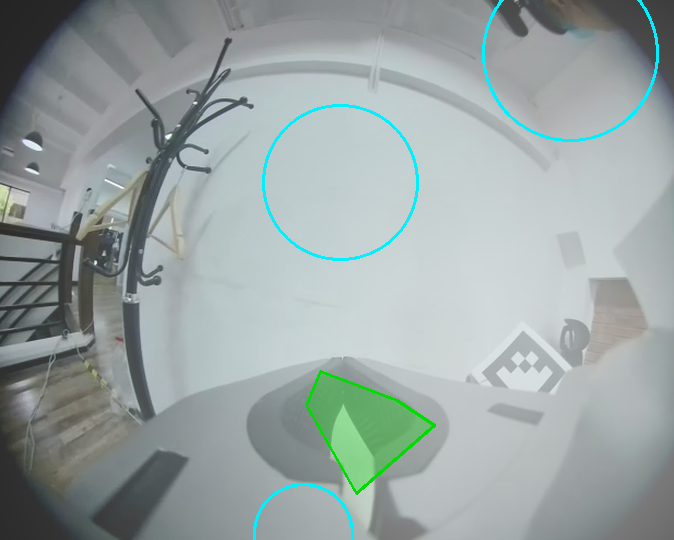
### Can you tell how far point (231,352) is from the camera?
46.2 centimetres

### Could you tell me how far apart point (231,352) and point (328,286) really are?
39.8 centimetres

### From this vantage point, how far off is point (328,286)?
47.9 centimetres

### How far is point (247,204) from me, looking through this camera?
49.7 centimetres

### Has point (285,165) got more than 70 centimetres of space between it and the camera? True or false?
False

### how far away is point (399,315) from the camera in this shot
47.4 centimetres

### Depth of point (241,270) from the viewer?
48.2 centimetres

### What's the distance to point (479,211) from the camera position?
50.2 centimetres

